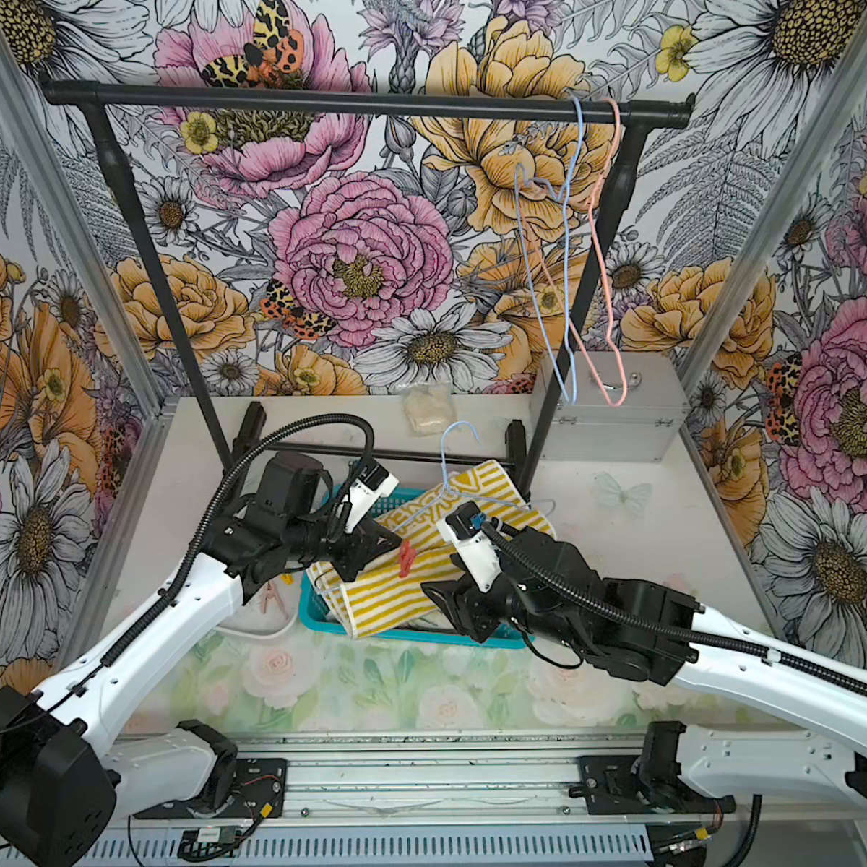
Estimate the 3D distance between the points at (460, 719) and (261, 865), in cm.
32.1
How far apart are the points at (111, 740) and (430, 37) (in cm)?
91.3
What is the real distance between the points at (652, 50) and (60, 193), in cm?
92.4
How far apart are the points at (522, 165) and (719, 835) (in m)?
1.00
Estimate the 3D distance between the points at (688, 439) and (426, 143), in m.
0.85
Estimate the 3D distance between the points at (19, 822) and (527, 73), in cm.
102.9
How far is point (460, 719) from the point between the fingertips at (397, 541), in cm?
29.8
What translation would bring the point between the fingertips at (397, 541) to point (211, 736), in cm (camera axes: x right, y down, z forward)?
-23.1, 22.8, -7.8
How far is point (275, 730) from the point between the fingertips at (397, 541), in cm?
34.3
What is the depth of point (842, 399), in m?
0.82
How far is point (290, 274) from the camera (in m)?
1.04
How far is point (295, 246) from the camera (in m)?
0.99
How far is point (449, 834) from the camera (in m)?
0.73
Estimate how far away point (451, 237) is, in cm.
98.6
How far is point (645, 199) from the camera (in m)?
0.94
